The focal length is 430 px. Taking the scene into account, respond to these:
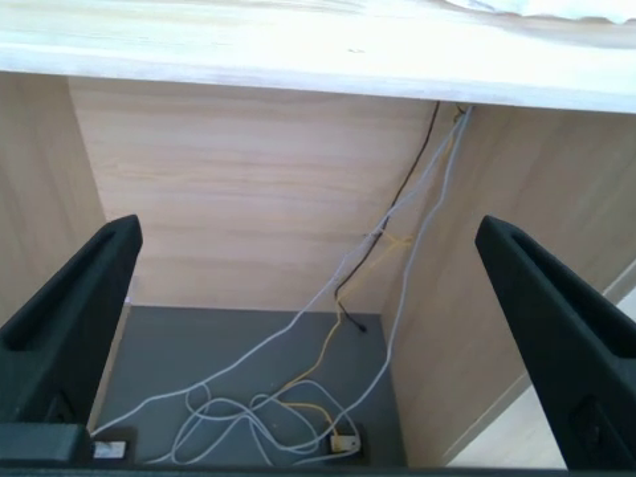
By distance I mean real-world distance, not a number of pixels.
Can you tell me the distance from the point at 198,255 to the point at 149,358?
31.8cm

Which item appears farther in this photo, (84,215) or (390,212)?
(390,212)

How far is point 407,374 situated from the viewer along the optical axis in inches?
44.66

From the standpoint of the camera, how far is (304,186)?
3.307ft

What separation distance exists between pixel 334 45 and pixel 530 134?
0.496 meters

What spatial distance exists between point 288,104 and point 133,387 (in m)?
0.813

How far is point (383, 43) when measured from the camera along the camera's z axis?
1.077 ft

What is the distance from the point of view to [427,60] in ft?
1.022

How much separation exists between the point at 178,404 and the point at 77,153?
2.161 ft

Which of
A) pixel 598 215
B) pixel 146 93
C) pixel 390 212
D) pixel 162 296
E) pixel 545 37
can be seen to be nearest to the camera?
pixel 545 37

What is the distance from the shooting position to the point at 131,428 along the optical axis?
1.059m

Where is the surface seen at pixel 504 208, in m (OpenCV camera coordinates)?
(0.303, -0.047, 0.761)

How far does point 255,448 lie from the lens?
107.4cm

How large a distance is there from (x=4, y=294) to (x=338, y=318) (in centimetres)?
89.4

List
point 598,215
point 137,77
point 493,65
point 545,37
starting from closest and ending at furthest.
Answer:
point 137,77 < point 493,65 < point 545,37 < point 598,215

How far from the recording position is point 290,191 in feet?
3.341

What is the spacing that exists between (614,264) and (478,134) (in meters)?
0.381

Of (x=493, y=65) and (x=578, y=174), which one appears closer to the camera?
(x=493, y=65)

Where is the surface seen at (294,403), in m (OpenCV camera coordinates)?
(-0.060, 0.432, 1.155)

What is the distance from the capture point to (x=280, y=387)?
46.28 inches

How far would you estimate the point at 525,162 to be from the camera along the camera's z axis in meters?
0.715

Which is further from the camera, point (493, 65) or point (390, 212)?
point (390, 212)

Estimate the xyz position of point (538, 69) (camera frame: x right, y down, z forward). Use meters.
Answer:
(0.149, -0.114, 0.320)
